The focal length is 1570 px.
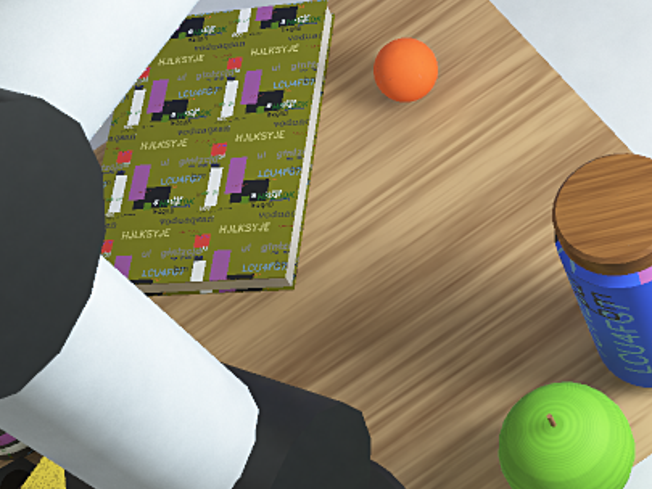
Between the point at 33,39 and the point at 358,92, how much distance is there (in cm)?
50.9

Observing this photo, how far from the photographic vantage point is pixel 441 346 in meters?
0.868

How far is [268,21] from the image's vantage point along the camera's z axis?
100.8 centimetres

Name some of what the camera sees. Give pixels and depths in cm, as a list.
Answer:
- jar [636,269]: 71.1 cm
- book [218,153]: 96.7 cm
- ball [404,69]: 92.8 cm

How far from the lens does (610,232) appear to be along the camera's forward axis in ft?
2.340

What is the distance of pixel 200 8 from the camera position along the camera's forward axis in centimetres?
105.6

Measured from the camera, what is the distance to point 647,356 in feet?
2.553

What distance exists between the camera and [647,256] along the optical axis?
705mm

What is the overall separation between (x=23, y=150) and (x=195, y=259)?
480 mm

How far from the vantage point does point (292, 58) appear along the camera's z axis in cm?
98.6

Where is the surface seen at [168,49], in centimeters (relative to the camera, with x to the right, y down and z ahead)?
(-10.3, -12.8, 102.4)

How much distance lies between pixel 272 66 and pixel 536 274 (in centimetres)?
22.9

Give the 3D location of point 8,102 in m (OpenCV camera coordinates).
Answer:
(-0.090, -0.040, 0.443)

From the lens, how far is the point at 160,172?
0.974 metres
